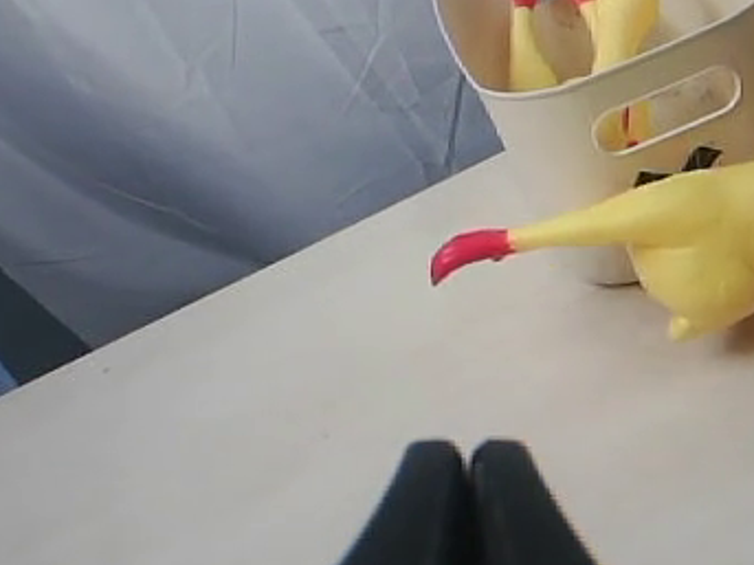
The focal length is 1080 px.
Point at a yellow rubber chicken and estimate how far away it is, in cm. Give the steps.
Location: (722, 238)
Opposite edges: (642, 188), (684, 336)
Size in pixels = √((684 - 642)² + (336 - 188)²) = 154 px
Actual size ≈ 8.0 cm
Distance from the camera = focal length · actual size / size in pixels = 1080 · 8.0 / 154 = 56.1 cm
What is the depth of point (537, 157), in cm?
59.1
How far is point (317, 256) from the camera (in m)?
0.80
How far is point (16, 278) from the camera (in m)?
1.06
